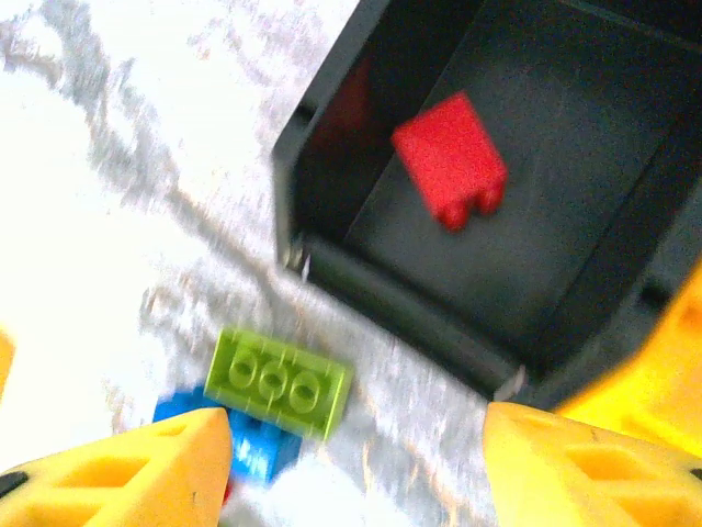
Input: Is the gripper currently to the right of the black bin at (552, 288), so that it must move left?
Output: No
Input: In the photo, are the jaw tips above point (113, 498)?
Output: Yes
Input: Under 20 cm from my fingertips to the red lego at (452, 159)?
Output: Yes
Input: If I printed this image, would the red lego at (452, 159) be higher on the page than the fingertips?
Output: Yes
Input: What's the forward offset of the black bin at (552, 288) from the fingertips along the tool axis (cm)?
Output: 9.2
